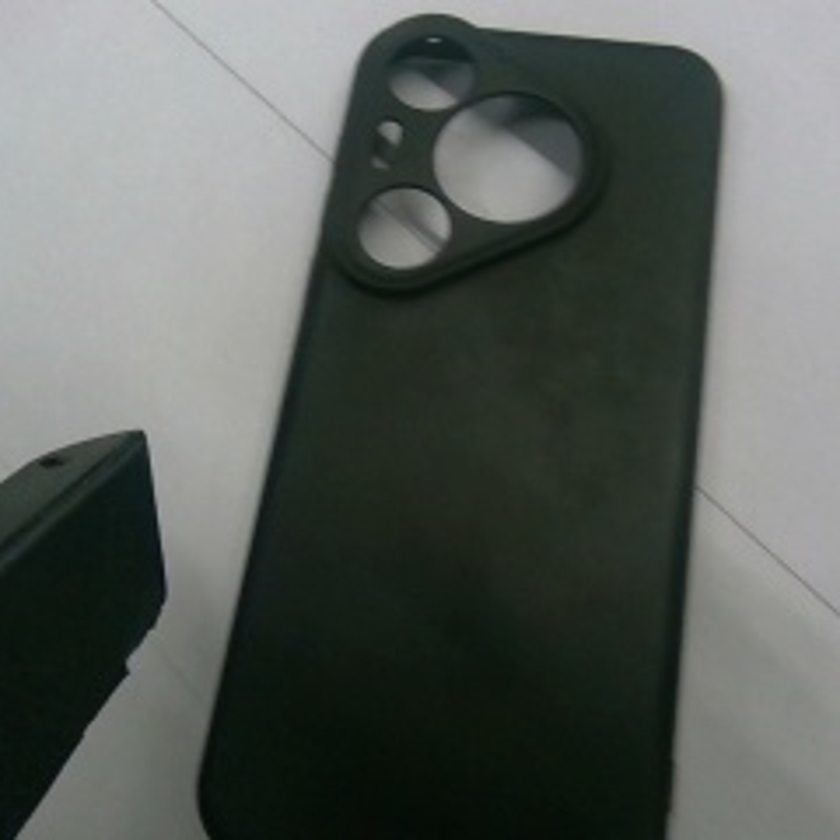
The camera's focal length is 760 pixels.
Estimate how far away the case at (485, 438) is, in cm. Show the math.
Real size ≈ 7.7 cm
Opposite edges: (280, 423), (695, 455)
Size in the image = √((695 − 280)² + (455 − 423)²) = 416 px
Depth = focal length × real size ÷ size in the image = 760 × 7.7 ÷ 416 = 14.1 cm
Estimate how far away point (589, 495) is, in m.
0.14
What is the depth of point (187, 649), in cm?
13.9
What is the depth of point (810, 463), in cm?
14.2
